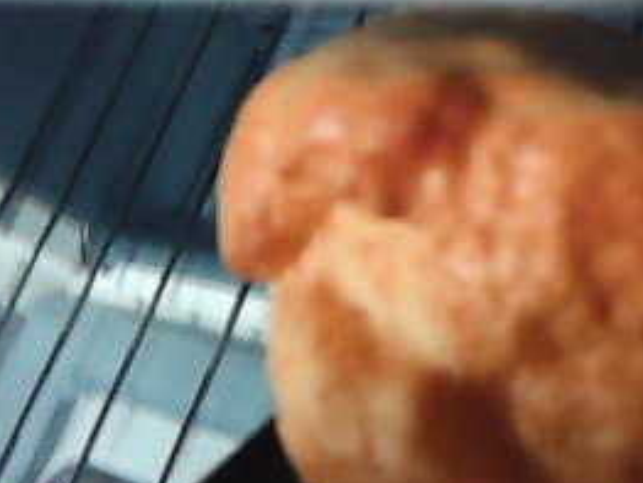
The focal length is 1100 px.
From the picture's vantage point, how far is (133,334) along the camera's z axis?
12.27 inches

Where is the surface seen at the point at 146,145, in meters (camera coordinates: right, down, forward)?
(-0.049, -0.028, 0.325)

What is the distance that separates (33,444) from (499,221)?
0.261 m

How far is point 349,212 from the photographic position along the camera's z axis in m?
0.078

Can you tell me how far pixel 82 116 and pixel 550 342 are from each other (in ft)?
0.836

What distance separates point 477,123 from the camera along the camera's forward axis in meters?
0.075

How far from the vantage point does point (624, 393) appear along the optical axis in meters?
0.074

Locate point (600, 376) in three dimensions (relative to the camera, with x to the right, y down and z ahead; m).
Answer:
(0.018, 0.009, 0.073)

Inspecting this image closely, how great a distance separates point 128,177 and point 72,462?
7.6 cm

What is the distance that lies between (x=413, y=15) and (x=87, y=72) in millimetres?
237

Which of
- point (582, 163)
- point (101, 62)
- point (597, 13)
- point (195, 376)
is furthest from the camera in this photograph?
point (101, 62)

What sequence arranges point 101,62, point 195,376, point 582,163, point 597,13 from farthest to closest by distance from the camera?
point 101,62 > point 195,376 > point 597,13 > point 582,163

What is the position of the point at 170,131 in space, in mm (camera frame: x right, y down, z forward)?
(-43, -32, 329)

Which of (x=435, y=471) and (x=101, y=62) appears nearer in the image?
(x=435, y=471)

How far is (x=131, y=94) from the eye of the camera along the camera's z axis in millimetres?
321

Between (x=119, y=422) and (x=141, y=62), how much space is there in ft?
0.321

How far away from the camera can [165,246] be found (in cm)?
31.4

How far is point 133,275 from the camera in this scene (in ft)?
1.033

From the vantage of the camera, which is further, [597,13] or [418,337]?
[597,13]

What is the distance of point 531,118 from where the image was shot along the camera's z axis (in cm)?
7.4

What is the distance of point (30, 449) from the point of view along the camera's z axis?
31.4 centimetres
